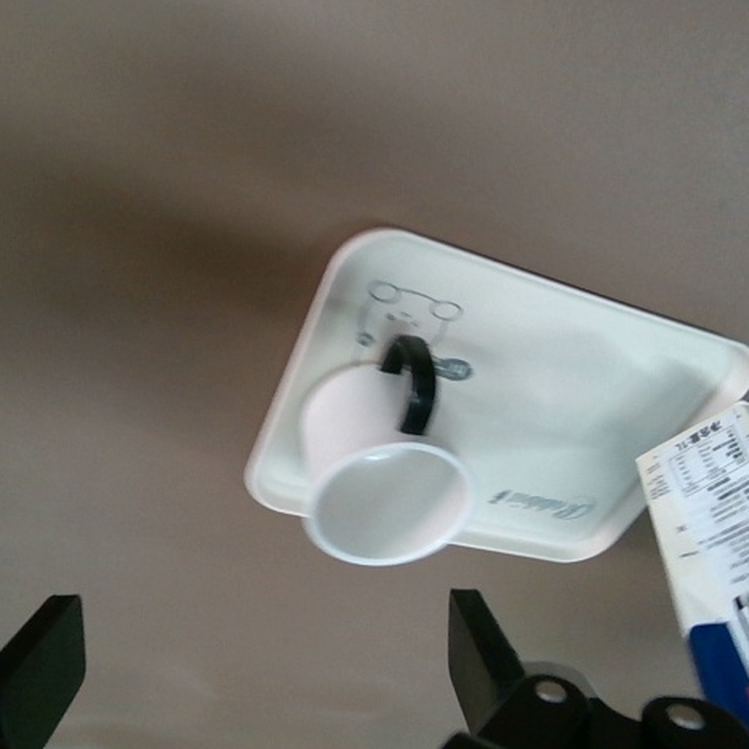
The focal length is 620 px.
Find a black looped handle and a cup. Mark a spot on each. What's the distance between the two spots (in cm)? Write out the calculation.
Black looped handle: at (408, 352), depth ≈ 33.6 cm
Cup: at (356, 448), depth ≈ 32.5 cm
Difference in the image plane ≈ 5.8 cm
Depth difference = 33.6 − 32.5 = 1.1 cm
Distance = √(difference in the image plane² + depth difference²) = √(5.8² + 1.1²) = 5.9 cm
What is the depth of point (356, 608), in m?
0.53
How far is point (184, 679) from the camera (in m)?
0.56
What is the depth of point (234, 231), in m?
0.34
